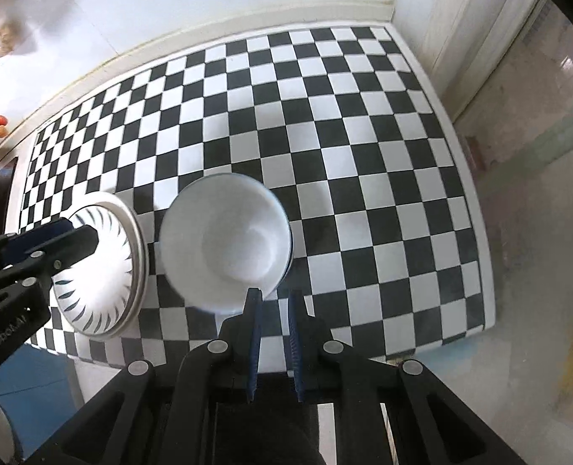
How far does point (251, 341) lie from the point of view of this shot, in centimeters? 8.5
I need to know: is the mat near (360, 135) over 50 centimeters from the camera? no
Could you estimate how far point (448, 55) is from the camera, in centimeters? 28.2
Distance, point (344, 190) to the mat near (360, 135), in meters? 0.074
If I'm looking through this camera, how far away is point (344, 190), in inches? 10.7
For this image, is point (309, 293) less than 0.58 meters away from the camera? yes
